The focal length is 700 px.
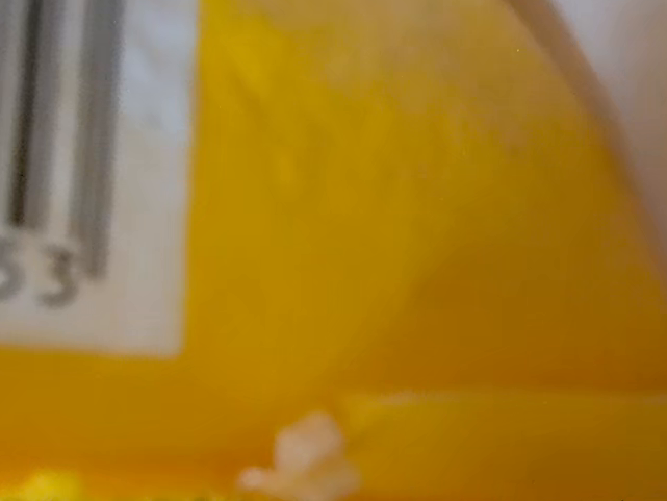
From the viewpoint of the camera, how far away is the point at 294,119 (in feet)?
0.186

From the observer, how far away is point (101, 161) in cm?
5.1

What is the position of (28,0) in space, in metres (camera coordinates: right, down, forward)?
(-0.021, -0.016, 0.052)

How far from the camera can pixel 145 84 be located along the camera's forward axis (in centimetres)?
5.3

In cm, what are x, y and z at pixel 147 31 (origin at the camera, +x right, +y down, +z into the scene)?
(-1.4, -1.5, 5.4)

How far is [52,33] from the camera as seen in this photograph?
5.2 centimetres

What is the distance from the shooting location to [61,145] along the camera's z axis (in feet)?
0.165

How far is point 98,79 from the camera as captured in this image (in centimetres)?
5.2

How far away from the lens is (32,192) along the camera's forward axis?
4.9 centimetres

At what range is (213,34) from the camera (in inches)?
2.21

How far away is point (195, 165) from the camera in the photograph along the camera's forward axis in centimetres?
5.4
